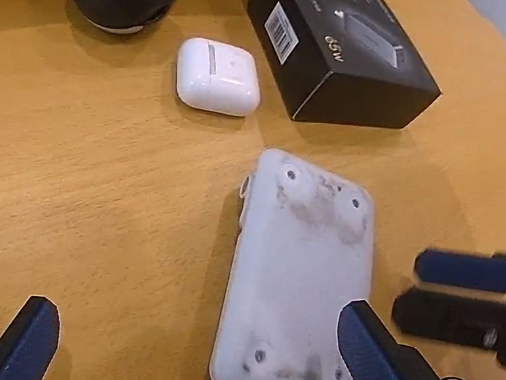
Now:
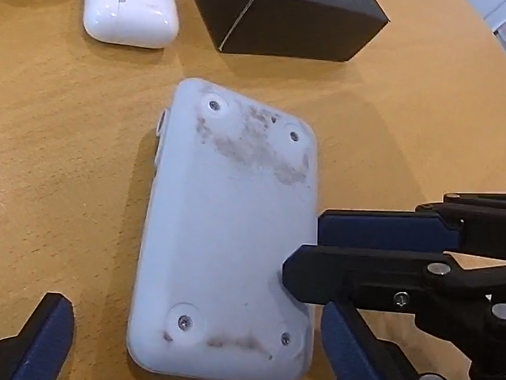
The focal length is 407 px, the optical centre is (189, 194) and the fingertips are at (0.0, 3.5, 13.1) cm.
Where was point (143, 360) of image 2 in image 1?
out of view
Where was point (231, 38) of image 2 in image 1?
[304, 109]
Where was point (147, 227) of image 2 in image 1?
[233, 275]
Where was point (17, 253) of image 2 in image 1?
[118, 289]
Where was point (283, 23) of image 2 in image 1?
[349, 96]
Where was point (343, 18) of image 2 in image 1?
[402, 92]
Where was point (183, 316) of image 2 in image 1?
[259, 351]
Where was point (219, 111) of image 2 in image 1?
[295, 180]
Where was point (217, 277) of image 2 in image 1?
[290, 318]
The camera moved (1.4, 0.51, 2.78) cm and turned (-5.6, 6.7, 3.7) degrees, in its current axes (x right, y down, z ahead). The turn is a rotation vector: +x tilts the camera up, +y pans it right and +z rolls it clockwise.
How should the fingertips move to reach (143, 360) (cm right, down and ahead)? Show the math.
In image 1: out of view, so can't triangulate
Depth by eye ≈ 11.3 cm
Right of the camera ≈ -1.4 cm
Down from the camera ≈ 4.9 cm
Offset = (right, down, depth) − fingertips = (-1.4, 4.9, 11.3) − (0.0, 3.5, 13.1) = (-1.4, 1.4, -1.8) cm
Between the fingers? yes
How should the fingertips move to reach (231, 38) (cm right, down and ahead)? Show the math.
In image 1: (304, 109)
Lens distortion: too large to triangulate
Depth by eye ≈ 19.8 cm
Right of the camera ≈ 2.2 cm
Down from the camera ≈ -8.0 cm
Offset = (right, down, depth) − fingertips = (2.2, -8.0, 19.8) − (0.0, 3.5, 13.1) = (2.2, -11.5, 6.7) cm
Between the fingers? no
